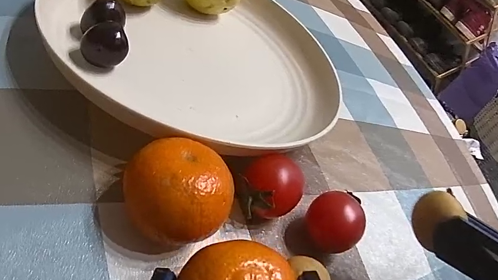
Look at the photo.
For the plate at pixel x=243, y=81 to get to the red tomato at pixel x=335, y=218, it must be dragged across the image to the right.
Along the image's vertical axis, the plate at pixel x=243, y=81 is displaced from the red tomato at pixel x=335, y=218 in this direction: up.
